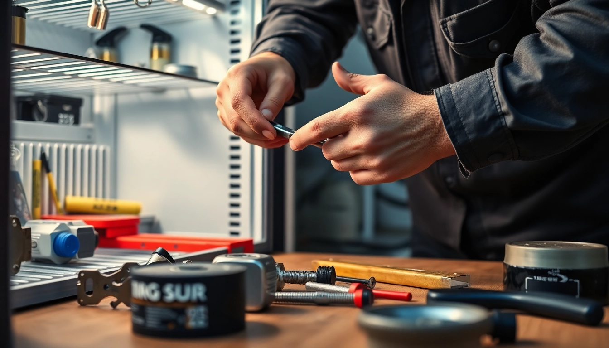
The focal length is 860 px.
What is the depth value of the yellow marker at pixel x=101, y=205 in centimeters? Close to 132.1 centimeters.
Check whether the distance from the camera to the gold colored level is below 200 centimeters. Yes
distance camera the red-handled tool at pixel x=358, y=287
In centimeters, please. Depth: 87.7 centimeters.
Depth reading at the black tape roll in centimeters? Its depth is about 74.5 centimeters.
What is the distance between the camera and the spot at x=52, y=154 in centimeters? Somewhere near 131.1 centimeters.
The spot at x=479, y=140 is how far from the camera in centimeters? Looks like 92.9 centimeters.
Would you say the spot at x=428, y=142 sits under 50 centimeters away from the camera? No
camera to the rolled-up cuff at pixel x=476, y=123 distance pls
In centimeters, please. Somewhere near 92.2 centimeters.
